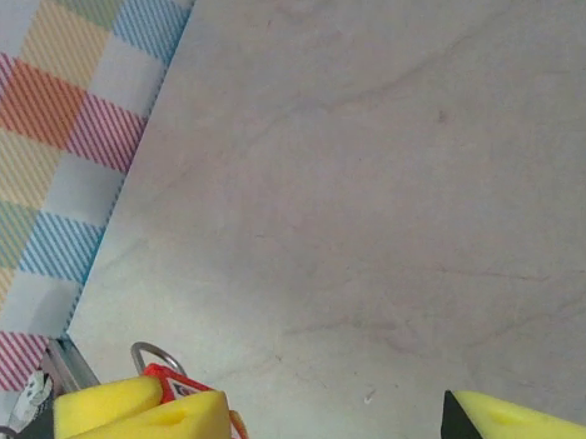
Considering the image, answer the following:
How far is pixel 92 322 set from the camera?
2.107ft

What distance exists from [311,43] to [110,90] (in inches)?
14.64

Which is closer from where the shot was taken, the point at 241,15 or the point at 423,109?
the point at 423,109

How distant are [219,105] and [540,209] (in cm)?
39.1

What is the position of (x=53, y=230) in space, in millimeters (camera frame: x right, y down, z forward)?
(-331, 16, 704)

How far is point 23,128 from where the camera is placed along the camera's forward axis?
0.66 metres

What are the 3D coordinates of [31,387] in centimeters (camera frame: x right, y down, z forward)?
(-32.2, 20.8, 62.4)

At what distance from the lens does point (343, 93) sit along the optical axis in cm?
40.3

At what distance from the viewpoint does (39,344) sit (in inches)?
28.48

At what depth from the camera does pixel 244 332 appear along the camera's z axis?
1.337 feet

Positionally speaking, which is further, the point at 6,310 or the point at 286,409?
the point at 6,310

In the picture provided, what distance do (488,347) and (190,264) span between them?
32.3 cm

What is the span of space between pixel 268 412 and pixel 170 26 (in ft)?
1.95

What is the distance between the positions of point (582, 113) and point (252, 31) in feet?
1.29

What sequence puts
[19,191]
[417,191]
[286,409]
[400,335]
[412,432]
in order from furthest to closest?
[19,191] → [286,409] → [417,191] → [400,335] → [412,432]

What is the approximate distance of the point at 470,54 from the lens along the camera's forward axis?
0.32 m

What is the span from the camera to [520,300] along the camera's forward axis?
0.809 ft

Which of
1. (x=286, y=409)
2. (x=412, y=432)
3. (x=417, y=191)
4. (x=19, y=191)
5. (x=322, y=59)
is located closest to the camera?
(x=412, y=432)

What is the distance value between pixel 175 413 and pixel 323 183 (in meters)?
0.32

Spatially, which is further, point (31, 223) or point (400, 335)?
point (31, 223)

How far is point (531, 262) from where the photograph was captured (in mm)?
248

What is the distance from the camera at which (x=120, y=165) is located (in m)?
0.74

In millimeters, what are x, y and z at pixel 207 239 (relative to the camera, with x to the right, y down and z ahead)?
(-84, 20, 492)
